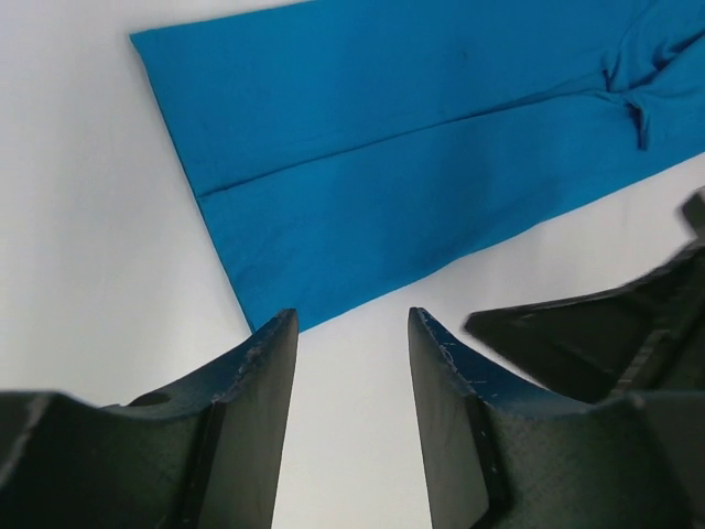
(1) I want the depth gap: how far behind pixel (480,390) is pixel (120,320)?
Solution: Around 21cm deeper.
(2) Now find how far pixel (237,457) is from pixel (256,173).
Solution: 26cm
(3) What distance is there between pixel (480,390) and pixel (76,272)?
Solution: Just about 28cm.
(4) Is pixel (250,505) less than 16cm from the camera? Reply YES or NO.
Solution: YES
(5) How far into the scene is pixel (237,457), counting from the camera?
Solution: I'd say 8cm.
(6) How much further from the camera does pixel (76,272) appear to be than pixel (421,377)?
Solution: Roughly 15cm farther from the camera.
